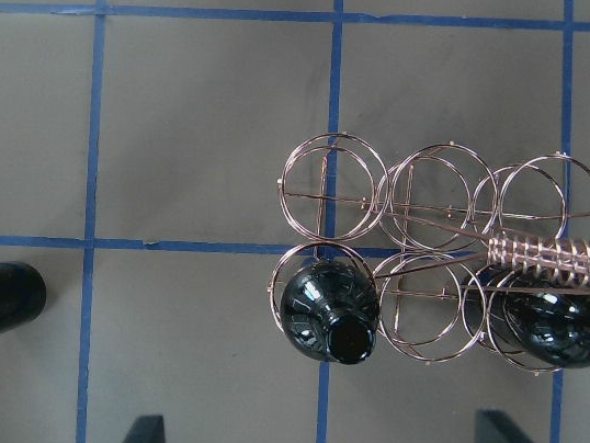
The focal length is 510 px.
What's the z-distance of the surface at column 479, row 137 from the camera? A rough figure will do.
526 mm
Judge whether the surface at column 347, row 2 lies more than 1000 mm away from the camera.
no
camera to the surface at column 454, row 157 distance pls
A rough figure will do.
524 mm
Find the distance between the surface at column 195, row 405 and the camera. A rough figure will do.
512 mm
The surface at column 104, row 276 — depth? A rough figure will do.
512 mm
800 mm: is the surface at column 305, row 228 farther than that from the camera?
no
distance camera the surface at column 156, row 10
A rough figure will do.
519 mm
